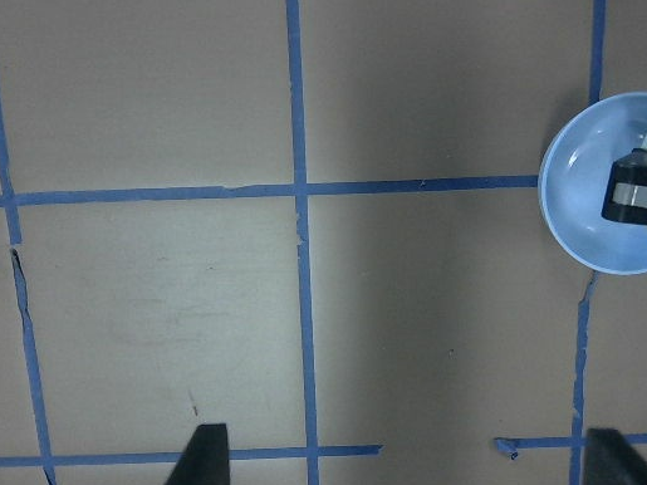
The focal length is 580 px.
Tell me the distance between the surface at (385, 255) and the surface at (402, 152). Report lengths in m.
0.088
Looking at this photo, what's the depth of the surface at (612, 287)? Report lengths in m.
0.498
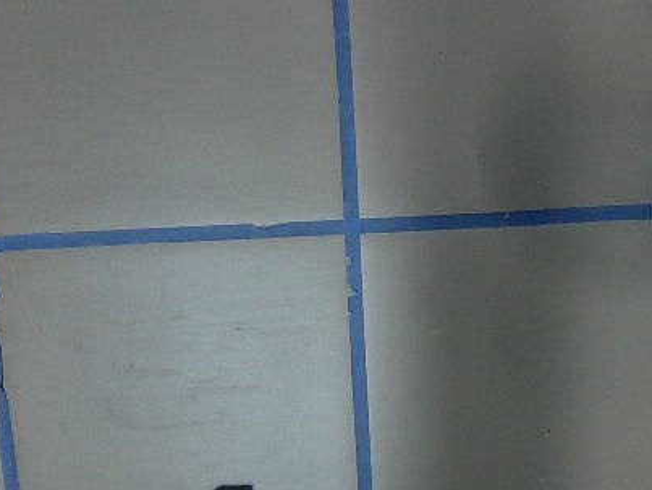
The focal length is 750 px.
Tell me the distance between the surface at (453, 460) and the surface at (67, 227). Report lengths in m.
0.302
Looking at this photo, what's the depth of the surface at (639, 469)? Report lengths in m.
0.498
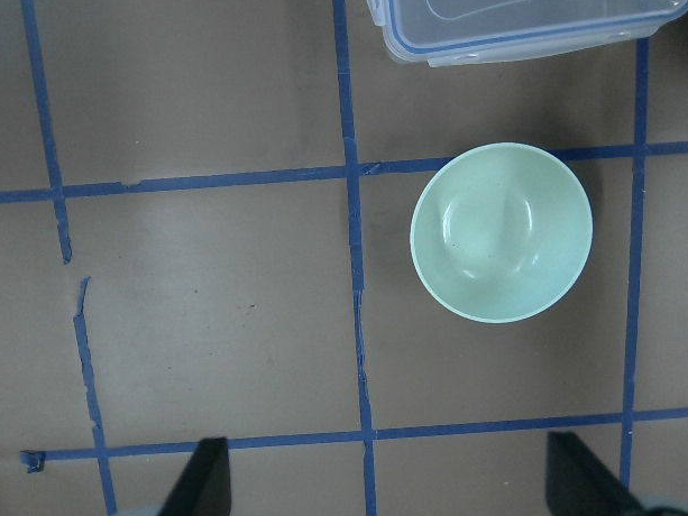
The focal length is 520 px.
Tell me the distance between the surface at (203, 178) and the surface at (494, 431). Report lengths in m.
0.344
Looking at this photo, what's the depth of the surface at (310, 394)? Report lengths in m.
0.474
